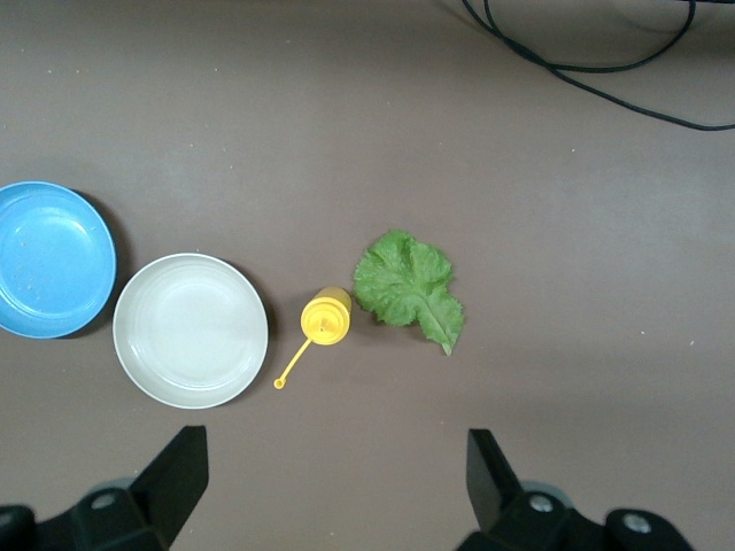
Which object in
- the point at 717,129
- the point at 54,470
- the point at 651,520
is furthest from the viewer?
the point at 54,470

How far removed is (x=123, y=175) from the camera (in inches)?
22.41

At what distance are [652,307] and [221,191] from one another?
0.57m

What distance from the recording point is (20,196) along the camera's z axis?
1.788ft

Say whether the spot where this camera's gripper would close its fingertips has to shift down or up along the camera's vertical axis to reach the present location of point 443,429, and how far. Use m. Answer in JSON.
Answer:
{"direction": "down", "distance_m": 0.141}

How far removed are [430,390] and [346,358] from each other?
117 millimetres

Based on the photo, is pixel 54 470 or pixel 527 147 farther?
pixel 54 470

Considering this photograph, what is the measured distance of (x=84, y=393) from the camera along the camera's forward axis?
1.935ft

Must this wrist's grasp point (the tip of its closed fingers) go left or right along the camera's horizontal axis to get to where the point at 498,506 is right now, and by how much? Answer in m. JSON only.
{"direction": "right", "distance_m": 0.044}

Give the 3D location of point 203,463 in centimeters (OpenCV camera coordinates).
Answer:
(-5.5, 6.2, 14.7)

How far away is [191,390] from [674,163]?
681 millimetres

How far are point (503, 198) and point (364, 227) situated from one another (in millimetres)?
180

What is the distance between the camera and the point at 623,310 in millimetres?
568

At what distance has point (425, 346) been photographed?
577 mm

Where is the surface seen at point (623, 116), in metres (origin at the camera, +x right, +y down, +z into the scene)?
(0.316, -0.201, 0.551)

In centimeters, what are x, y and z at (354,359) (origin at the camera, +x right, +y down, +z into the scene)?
(-2.1, 10.8, 58.0)

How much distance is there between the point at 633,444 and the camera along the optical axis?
0.58m

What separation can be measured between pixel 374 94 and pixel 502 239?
9.57 inches

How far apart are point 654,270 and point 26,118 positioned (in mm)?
828

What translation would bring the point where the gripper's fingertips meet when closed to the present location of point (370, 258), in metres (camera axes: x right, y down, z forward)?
(0.011, -0.083, 0.400)

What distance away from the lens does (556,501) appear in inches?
4.06

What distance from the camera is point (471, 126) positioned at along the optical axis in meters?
0.56

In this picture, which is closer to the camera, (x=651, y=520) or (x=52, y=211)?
(x=651, y=520)

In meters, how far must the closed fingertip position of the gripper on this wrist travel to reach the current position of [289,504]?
0.51

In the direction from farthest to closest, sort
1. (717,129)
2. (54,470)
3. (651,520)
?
(54,470), (717,129), (651,520)

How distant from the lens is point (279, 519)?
59.8 cm

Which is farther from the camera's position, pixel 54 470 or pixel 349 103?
pixel 54 470
